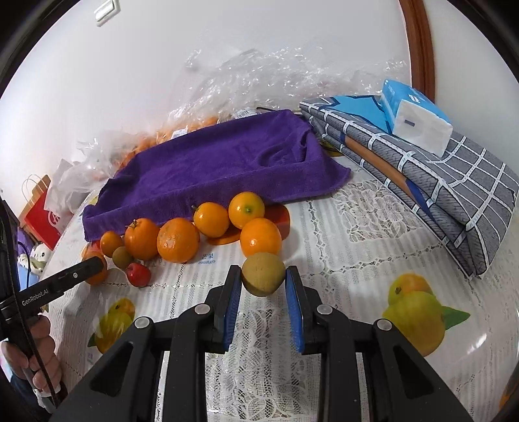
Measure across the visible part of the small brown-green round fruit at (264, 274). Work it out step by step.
Actual size ≈ 2.4 cm
Edges: (242, 274), (284, 274)
Apparent size = 284 − 242 = 42 px
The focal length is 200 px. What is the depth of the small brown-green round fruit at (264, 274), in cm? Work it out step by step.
Distance = focal length × actual size / apparent size = 200 × 2.4 / 42 = 11.4 cm
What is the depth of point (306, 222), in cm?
17.5
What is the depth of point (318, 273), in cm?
13.9
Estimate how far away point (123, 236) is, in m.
0.22
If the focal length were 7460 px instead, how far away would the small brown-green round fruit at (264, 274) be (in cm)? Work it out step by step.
Distance = focal length × actual size / apparent size = 7460 × 2.4 / 42 = 426.3 cm
